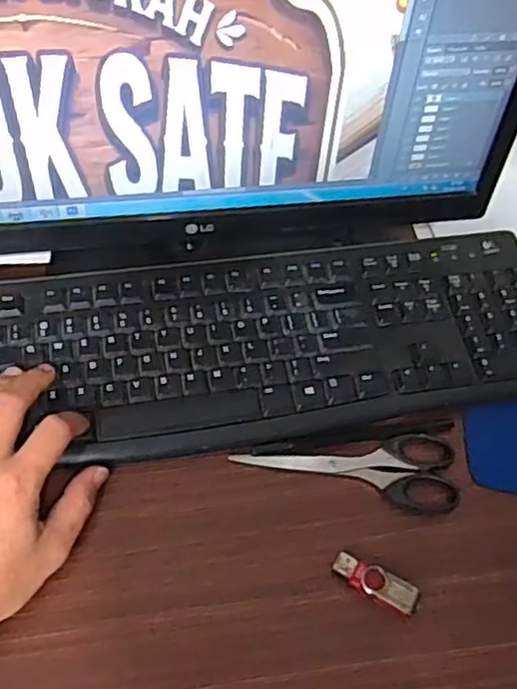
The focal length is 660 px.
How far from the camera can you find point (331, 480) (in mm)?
448

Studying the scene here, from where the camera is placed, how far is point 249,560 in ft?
1.35

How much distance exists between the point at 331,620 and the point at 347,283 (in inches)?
9.86

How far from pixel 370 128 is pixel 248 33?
0.351 feet

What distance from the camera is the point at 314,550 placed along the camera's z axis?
0.42m

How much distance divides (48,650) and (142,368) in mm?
188

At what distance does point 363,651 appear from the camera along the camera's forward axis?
0.39 m

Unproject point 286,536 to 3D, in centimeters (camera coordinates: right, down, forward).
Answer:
(1.8, 12.4, 42.2)

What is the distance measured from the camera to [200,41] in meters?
0.37

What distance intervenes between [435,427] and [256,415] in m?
0.13

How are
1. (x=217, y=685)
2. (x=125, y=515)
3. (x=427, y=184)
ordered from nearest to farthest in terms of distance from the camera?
(x=217, y=685)
(x=125, y=515)
(x=427, y=184)

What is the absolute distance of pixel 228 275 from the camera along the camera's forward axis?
0.51 metres

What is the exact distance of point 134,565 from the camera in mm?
408

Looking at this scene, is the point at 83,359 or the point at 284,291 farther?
the point at 284,291

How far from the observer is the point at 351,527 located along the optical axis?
1.405 feet

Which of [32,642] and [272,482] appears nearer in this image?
[32,642]

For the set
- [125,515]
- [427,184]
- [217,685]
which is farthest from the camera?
[427,184]

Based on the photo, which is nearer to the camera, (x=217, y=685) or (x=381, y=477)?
(x=217, y=685)

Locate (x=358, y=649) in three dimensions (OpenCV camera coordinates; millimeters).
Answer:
(59, 181, 390)

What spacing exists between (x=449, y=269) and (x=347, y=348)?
0.12 metres

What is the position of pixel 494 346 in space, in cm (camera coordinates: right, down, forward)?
(17.8, 0.2, 50.5)

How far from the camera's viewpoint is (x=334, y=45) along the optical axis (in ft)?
1.27

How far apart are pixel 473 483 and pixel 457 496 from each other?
0.055ft
